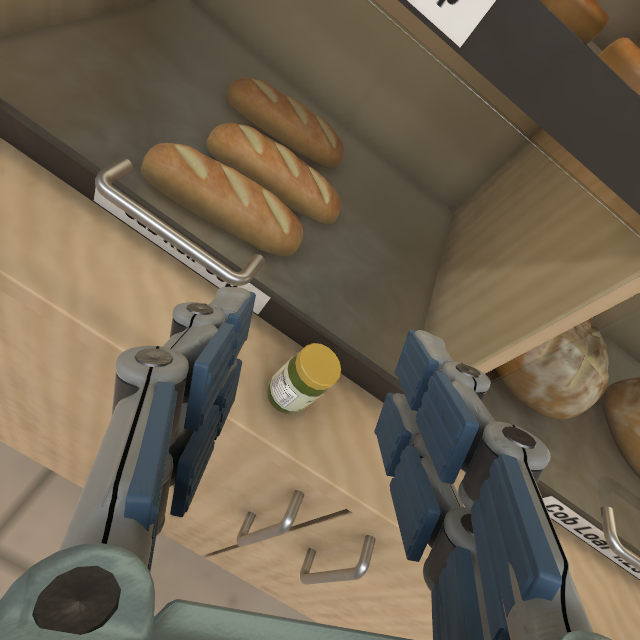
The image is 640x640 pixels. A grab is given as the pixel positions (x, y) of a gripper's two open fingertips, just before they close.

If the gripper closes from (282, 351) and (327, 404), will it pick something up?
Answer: Yes

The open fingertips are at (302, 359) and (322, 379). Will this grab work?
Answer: No

